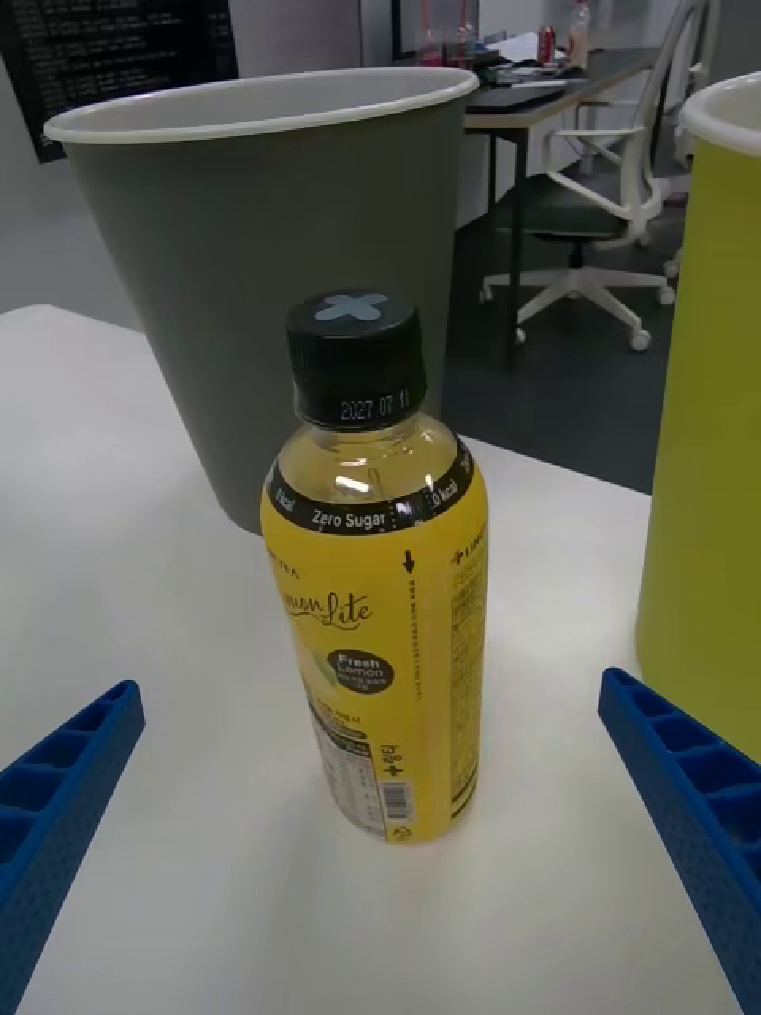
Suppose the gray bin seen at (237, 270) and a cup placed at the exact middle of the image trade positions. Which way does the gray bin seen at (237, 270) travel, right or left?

right

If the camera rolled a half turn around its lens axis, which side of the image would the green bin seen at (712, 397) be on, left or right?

left

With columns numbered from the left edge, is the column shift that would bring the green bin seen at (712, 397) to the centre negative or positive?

negative

